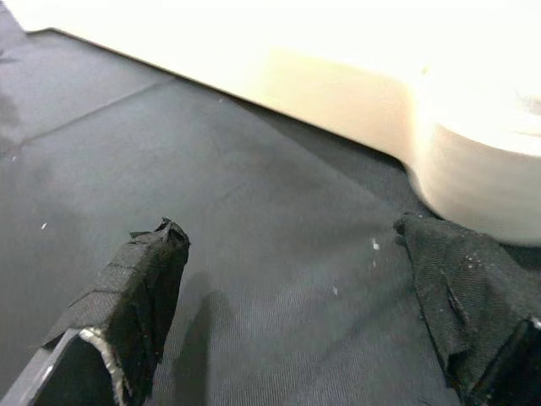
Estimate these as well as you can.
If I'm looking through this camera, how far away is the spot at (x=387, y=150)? 0.140 m.
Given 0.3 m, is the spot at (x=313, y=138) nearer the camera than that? Yes.
